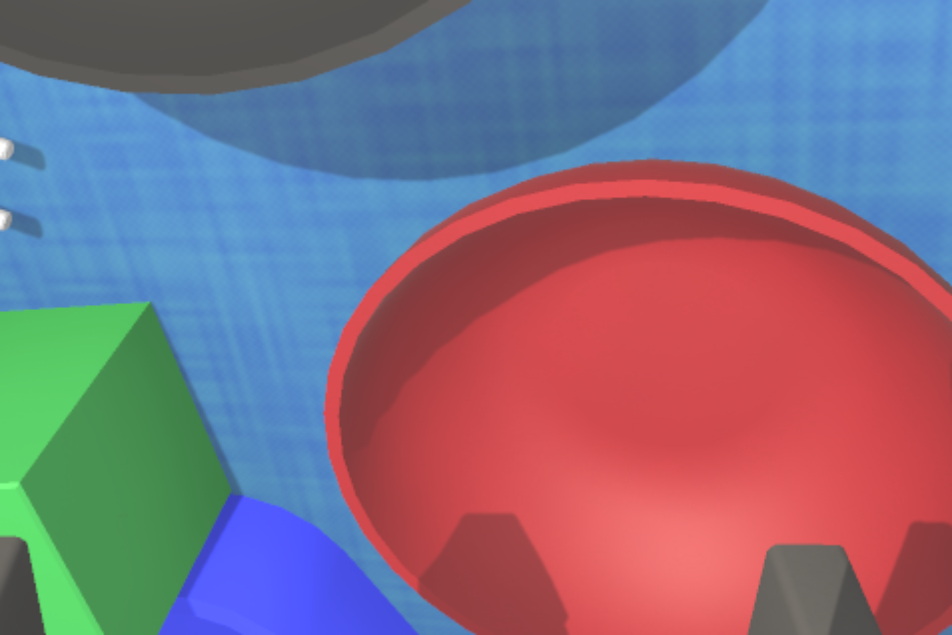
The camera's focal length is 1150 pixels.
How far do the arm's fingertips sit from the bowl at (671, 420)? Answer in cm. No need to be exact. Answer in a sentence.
Measured from the fingertips, the bowl at (671, 420) is 13 cm away.
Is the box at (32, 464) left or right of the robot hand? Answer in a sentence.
In this image, the box at (32, 464) sits on the gripper's left.
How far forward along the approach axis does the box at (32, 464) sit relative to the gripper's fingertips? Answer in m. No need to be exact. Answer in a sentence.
The axial distance from the jaws to the box at (32, 464) is 0.08 m.
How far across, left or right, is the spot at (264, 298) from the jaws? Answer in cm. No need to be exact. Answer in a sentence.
To be in line with the spot at (264, 298), the fingertips should slide 3 cm to the left.
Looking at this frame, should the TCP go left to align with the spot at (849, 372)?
No
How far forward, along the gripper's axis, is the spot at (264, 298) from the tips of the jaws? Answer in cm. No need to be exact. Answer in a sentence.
In the gripper's forward direction, the gap from the tips to the spot at (264, 298) measures 13 cm.
